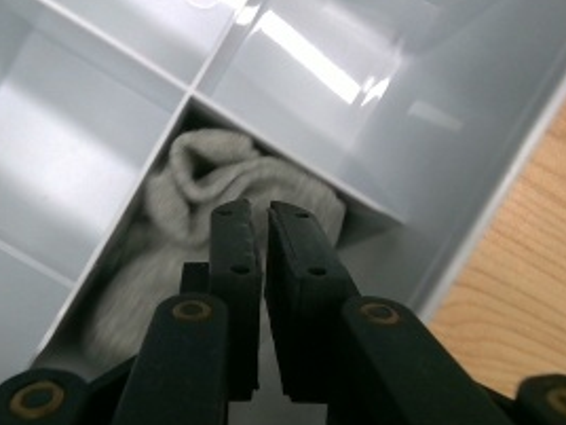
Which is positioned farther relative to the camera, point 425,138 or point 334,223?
point 425,138

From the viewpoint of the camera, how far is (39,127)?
0.477 ft

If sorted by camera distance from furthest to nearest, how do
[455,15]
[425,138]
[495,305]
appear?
[495,305], [455,15], [425,138]

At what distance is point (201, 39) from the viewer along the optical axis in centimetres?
15.4

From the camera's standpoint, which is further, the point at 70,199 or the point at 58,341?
the point at 70,199

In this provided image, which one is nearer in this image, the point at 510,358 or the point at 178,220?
the point at 178,220

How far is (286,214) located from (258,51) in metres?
0.09

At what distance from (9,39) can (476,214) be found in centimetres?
13.8

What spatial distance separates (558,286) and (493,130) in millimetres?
113

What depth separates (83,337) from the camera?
113mm

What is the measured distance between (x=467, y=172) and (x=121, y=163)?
106 mm

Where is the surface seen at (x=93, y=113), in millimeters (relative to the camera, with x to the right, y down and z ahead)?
(-64, -34, 148)

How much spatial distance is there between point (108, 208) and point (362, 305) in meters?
0.11

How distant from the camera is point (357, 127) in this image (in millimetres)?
166

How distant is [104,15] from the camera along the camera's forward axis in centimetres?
14.7

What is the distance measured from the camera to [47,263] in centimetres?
14.9

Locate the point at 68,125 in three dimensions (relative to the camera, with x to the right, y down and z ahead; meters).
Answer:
(-0.072, -0.029, 0.147)

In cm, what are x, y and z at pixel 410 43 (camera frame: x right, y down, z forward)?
(4.3, -5.8, 16.7)

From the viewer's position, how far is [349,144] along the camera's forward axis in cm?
16.6

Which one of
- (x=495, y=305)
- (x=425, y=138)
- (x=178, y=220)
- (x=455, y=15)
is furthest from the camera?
(x=495, y=305)

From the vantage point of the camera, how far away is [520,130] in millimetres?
95

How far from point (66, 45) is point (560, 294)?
0.651 ft

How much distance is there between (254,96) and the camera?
159mm
